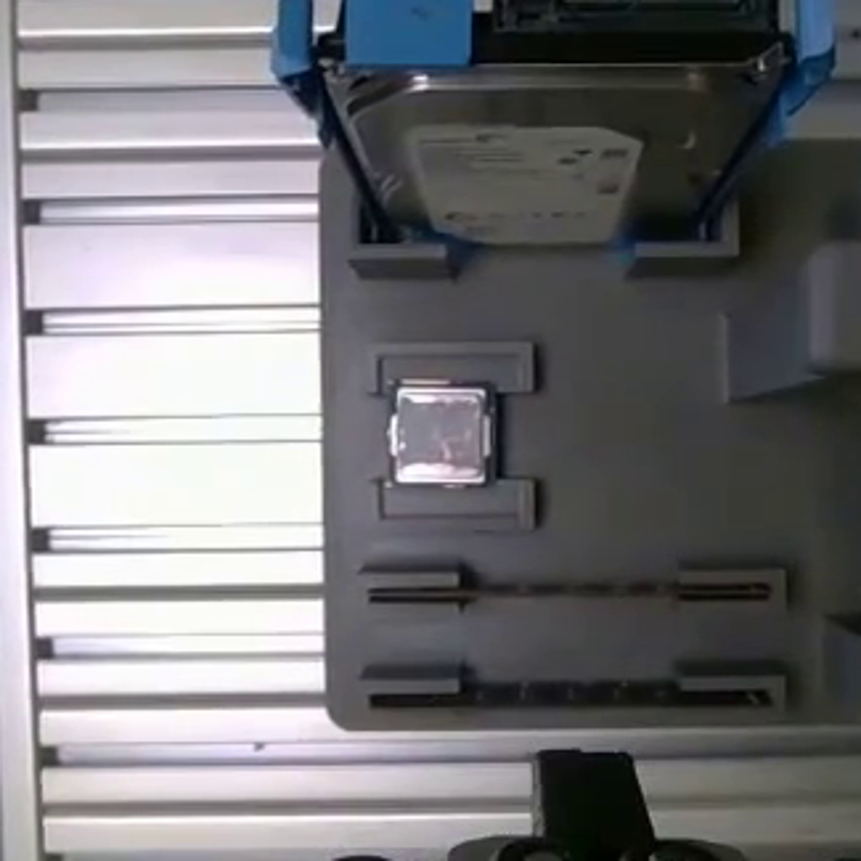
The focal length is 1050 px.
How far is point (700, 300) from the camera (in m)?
0.37
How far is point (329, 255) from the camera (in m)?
0.37
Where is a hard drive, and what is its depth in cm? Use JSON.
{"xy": [552, 154], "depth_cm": 26.7}
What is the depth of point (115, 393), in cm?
37.6
